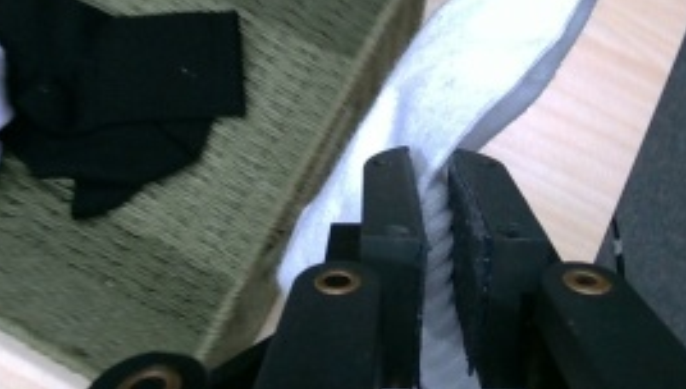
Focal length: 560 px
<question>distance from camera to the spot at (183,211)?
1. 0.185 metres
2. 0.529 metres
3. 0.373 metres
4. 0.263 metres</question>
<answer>3. 0.373 metres</answer>
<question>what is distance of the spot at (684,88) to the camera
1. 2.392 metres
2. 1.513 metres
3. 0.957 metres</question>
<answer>3. 0.957 metres</answer>
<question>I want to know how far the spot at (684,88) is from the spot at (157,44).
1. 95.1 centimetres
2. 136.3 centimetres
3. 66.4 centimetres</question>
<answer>1. 95.1 centimetres</answer>
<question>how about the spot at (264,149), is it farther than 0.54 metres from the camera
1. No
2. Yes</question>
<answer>1. No</answer>
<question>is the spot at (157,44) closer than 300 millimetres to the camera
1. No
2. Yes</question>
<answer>1. No</answer>
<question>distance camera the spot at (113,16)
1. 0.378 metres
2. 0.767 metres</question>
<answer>1. 0.378 metres</answer>
